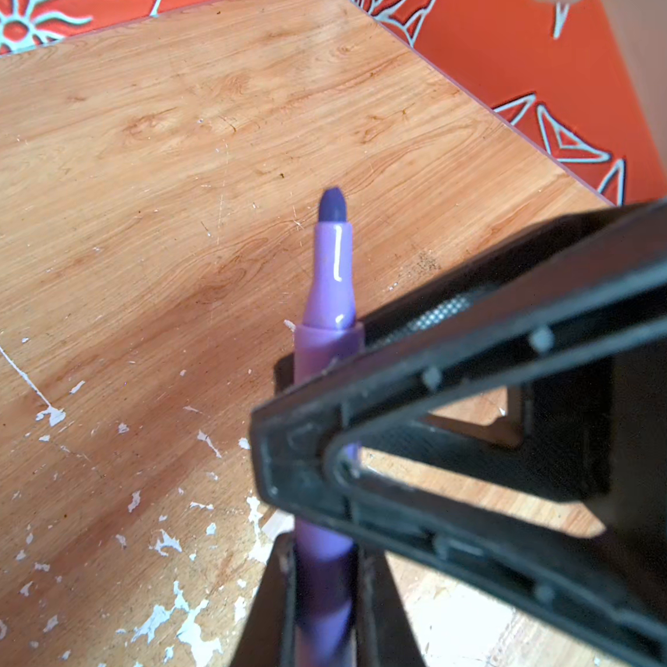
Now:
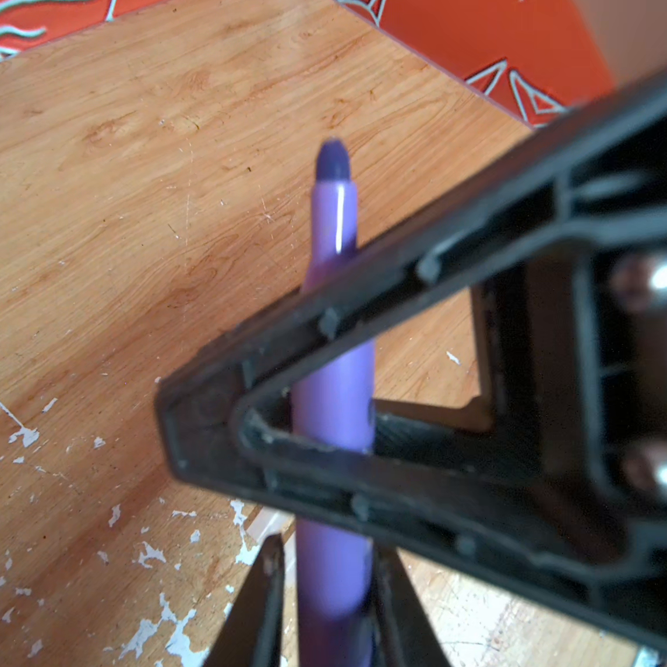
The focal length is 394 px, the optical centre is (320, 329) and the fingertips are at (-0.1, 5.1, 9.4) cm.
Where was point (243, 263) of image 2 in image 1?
[272, 266]
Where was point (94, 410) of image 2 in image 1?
[119, 396]
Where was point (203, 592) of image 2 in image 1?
[216, 584]
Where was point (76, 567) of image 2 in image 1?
[94, 548]
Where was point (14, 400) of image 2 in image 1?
[43, 379]
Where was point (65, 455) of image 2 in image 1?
[89, 437]
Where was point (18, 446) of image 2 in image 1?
[44, 424]
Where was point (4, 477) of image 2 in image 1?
[30, 454]
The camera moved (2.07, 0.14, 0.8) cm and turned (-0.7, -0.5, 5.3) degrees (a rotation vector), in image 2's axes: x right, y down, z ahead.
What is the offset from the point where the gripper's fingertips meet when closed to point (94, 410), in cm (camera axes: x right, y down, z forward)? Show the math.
Same point in image 1: (119, 396)
Lens distortion: small
Corrected for the turn = (119, 396) rotated by (0.7, 0.5, -5.3) degrees = (131, 409)
Shift in x = 131 - 94 = 37 px
Pixels from centre = 131 - 320 = -189 px
Depth = (focal length * move right - pixels from centre * move ahead) / shift = (394 * 2.07 - (-189) * 0.8) / 37 = (815.58 - (-151.2)) / 37 = 966.78 / 37 = 26.1 cm
Right of the camera ≈ -15.1 cm
Down from the camera ≈ 5.1 cm
Offset = (right, down, depth) - fingertips = (-15.1, 5.1, 26.1) - (-0.1, 5.1, 9.4) = (-15.0, 0.0, 16.7) cm
Between the fingers? no
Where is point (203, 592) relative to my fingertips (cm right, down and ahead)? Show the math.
Same point in image 1: (216, 584)
Lens distortion: small
Corrected for the turn = (216, 584) rotated by (0.7, 0.5, -5.3) degrees = (244, 585)
Shift in x = 244 - 203 = 41 px
Pixels from centre = 244 - 320 = -76 px
Depth = (focal length * move right - pixels from centre * move ahead) / shift = (394 * 2.07 - (-76) * 0.8) / 41 = (815.58 - (-60.8)) / 41 = 876.38 / 41 = 21.4 cm
Right of the camera ≈ -6.4 cm
Down from the camera ≈ 13.4 cm
Offset = (right, down, depth) - fingertips = (-6.4, 13.4, 21.4) - (-0.1, 5.1, 9.4) = (-6.3, 8.3, 12.0) cm
Between the fingers? no
